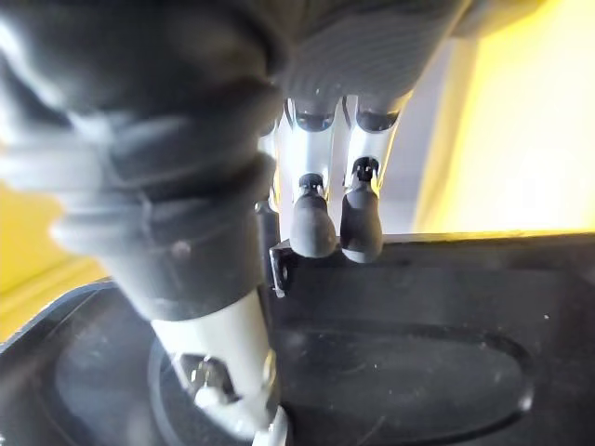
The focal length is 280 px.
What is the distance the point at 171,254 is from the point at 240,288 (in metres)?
0.03

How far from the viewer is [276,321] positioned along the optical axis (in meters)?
0.17

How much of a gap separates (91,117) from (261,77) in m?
0.03

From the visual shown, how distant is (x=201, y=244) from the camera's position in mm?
62

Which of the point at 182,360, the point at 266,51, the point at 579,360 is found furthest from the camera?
the point at 579,360

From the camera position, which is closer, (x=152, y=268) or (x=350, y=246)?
(x=152, y=268)

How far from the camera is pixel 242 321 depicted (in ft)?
0.30

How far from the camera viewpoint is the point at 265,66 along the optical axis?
62 millimetres

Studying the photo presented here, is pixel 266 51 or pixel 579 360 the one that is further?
pixel 579 360

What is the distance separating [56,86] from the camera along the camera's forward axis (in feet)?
0.15

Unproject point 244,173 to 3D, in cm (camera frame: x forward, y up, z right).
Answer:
(6.3, 1.3, -1.0)

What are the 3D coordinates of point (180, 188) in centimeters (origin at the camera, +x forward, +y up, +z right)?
(5.5, 0.9, -2.1)

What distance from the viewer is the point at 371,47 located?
0.257ft

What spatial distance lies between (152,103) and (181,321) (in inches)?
2.18

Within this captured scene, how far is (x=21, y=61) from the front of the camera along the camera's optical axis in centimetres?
4.5

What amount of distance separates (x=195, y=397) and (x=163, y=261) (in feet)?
0.19

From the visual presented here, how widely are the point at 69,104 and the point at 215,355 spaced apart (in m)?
0.08

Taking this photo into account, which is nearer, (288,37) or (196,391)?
(288,37)

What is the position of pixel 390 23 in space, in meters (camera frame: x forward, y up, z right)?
(0.072, 0.053, 0.026)

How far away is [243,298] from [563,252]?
0.701 ft

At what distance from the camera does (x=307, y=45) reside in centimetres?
7.8

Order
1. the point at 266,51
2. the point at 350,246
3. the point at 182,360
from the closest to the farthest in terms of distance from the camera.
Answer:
the point at 266,51
the point at 182,360
the point at 350,246

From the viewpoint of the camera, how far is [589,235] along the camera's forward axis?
0.18m
